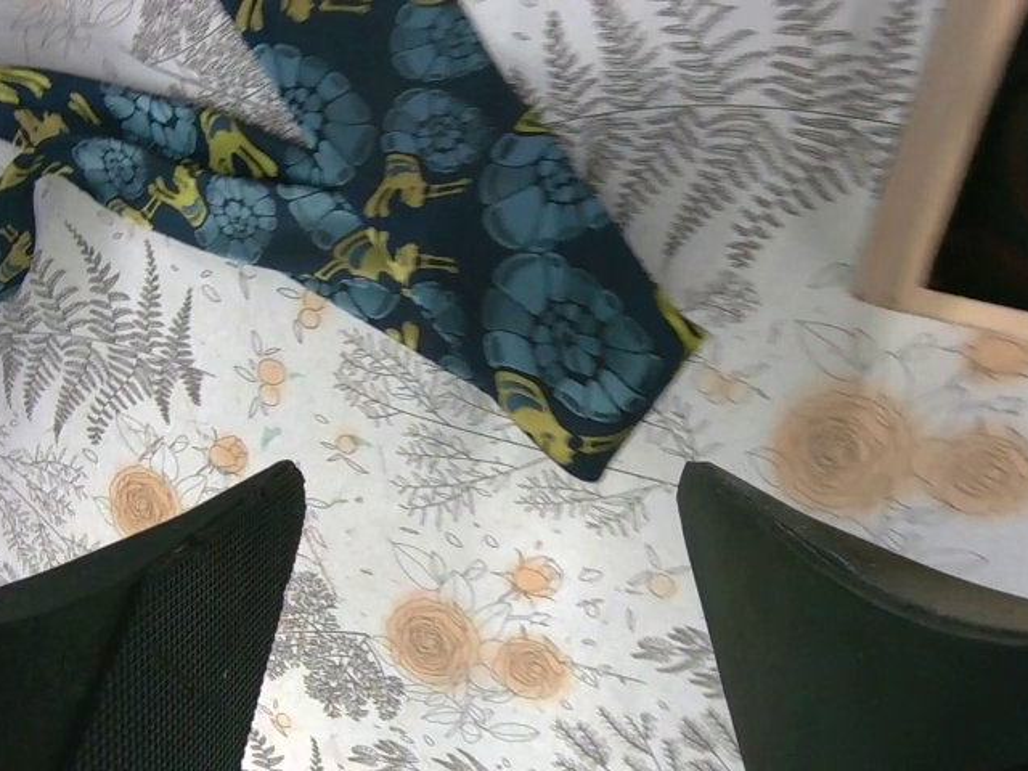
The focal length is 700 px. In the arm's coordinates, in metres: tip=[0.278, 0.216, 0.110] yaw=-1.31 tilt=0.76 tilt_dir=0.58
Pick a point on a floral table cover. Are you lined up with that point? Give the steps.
Floral table cover: at (452, 643)
Spot straight below the gripper: (558, 420)
Offset right in the picture: about -0.053 m
Offset up in the picture: about -0.104 m
Picture right, in the arm's axes = (cos(yaw), sin(yaw)) = (cos(-1.31), sin(-1.31)) = (0.258, -0.966)
Picture up, in the arm's axes = (-sin(yaw), cos(yaw)) = (0.966, 0.258)
Move = offset right * picture right + offset up * picture up = -0.053 * (0.258, -0.966) + (-0.104) * (0.966, 0.258) = (-0.114, 0.024) m
Target = tip + move = (0.278, 0.216) + (-0.114, 0.024) = (0.164, 0.240) m
Length of the move = sqrt((-0.114)^2 + 0.024^2) = 0.116 m
Lined up (within 0.02 m)? 0.116 >= 0.02, so no
